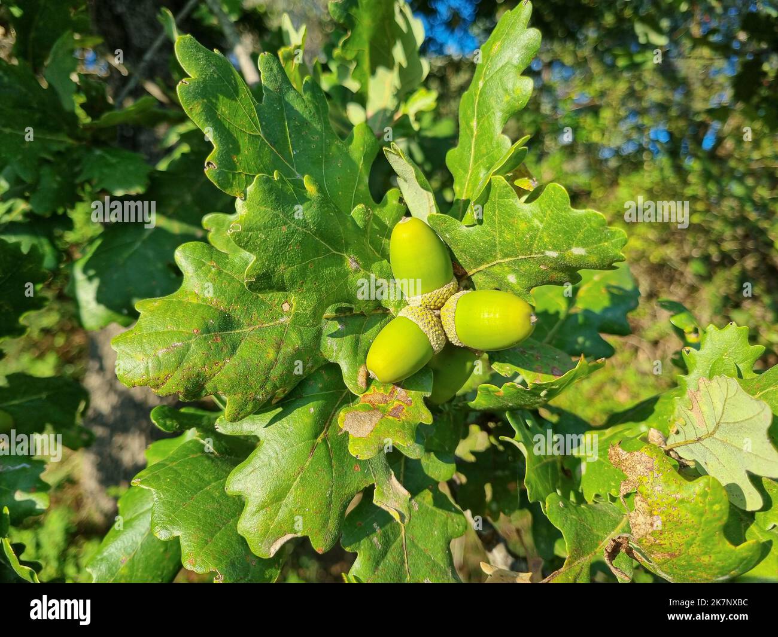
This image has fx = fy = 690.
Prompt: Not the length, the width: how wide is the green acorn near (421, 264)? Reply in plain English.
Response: Roughly 1.7 cm.

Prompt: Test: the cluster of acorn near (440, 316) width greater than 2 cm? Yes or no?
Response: Yes.

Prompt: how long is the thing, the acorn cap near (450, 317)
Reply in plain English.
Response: Probably 1.4 cm.

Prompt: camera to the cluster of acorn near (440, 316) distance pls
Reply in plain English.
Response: About 20.7 cm.

